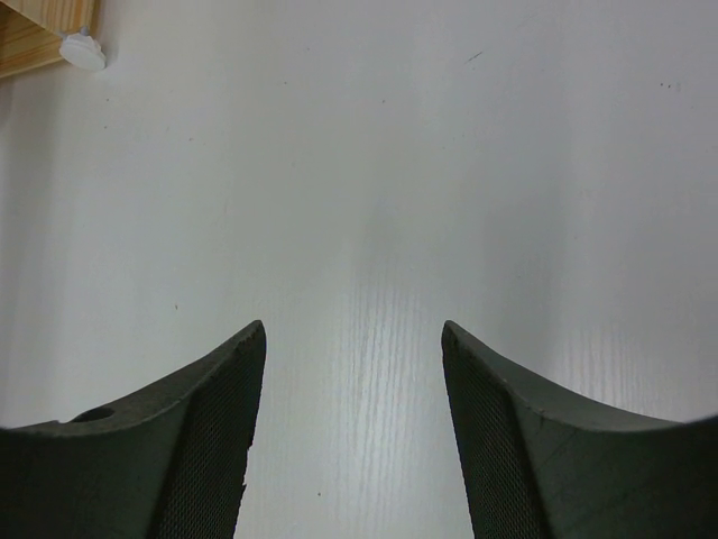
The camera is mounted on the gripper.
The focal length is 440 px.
Give the depth of the point at x=700, y=298 relative to the camera. (Unit: mm)
~213 mm
Give the depth of the point at x=192, y=36 relative to the camera. (Unit: mm)
~369 mm
Give the depth of the point at x=350, y=444 relative to the camera. (Unit: mm)
~278 mm
Give the depth of the point at x=351, y=183 relative to the camera. (Unit: mm)
~295 mm
Give the depth of the point at x=594, y=94 relative to the camera. (Unit: mm)
~241 mm
Give the depth of the point at x=21, y=222 relative to the camera. (Unit: mm)
~440 mm
